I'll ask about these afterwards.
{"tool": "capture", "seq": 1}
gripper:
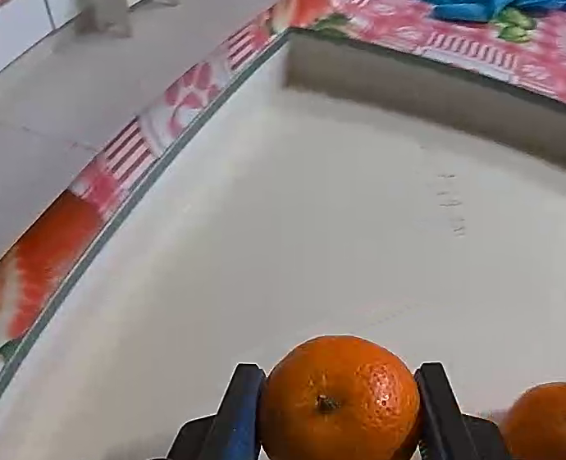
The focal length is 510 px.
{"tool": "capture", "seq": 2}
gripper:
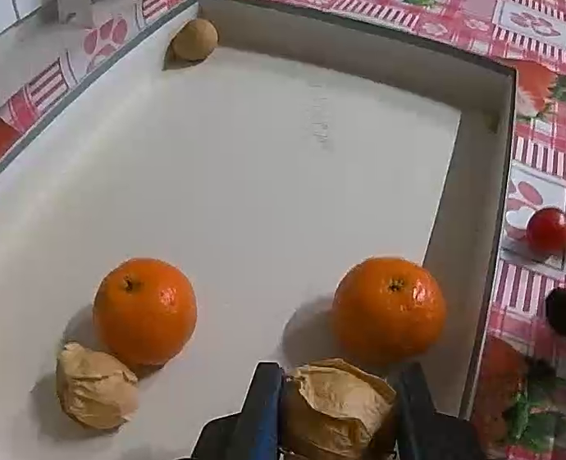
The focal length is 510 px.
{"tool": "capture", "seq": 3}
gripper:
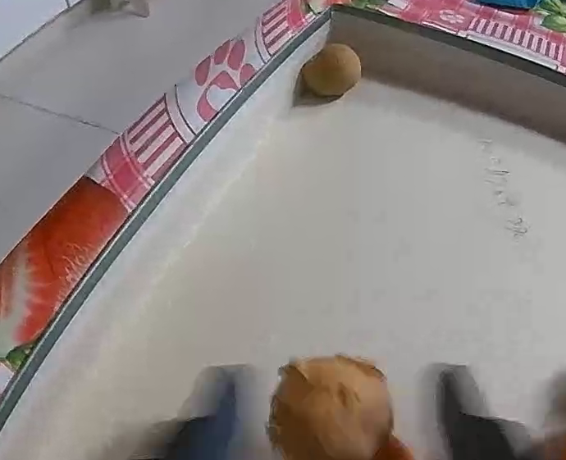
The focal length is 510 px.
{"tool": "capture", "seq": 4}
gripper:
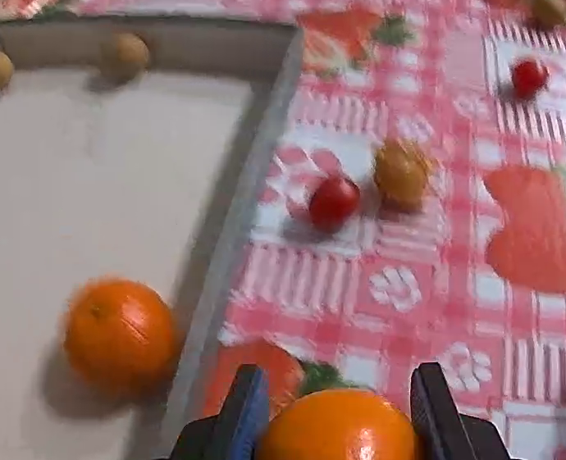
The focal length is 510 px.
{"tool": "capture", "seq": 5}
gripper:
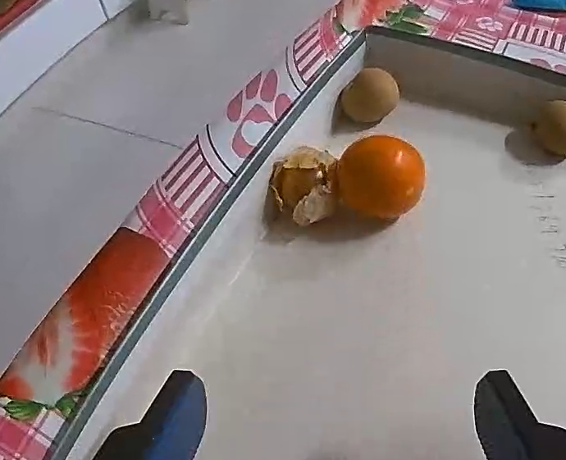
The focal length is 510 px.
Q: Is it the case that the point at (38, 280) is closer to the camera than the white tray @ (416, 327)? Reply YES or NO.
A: NO
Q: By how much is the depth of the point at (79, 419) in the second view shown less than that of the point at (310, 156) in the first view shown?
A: 108 mm
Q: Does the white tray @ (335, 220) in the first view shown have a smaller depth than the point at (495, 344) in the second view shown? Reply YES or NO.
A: NO
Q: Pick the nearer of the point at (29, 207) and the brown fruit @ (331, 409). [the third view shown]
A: the brown fruit @ (331, 409)
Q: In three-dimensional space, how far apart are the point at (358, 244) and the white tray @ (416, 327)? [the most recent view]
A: approximately 43 mm
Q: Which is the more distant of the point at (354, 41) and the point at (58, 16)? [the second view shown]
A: the point at (58, 16)
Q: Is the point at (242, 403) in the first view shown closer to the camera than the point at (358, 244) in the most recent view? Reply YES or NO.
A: YES
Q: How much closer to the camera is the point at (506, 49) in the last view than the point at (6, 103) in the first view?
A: 998 mm
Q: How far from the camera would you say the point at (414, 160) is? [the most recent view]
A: approximately 189 mm
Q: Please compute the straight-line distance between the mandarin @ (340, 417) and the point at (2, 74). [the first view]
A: approximately 1575 mm
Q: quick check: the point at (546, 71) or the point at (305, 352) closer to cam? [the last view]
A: the point at (305, 352)
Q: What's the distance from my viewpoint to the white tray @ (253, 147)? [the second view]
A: approximately 254 mm
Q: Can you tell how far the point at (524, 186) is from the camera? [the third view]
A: approximately 210 mm
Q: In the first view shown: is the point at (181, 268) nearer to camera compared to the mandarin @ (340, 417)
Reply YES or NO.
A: NO
